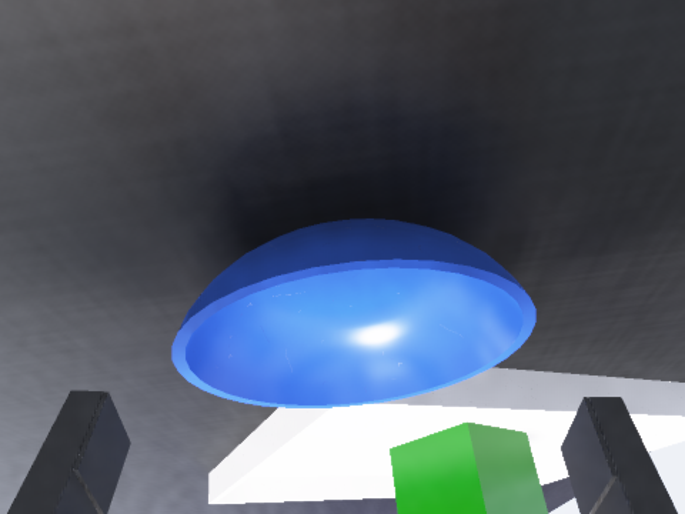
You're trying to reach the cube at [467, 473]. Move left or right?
right

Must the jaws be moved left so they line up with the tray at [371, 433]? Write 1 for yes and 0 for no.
0

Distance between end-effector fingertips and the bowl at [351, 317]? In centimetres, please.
approx. 4.7 cm

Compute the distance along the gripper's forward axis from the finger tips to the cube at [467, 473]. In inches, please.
approx. 2.9 in

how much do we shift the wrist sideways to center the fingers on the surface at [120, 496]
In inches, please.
6.0 in left

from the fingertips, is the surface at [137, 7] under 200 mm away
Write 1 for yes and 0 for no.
1

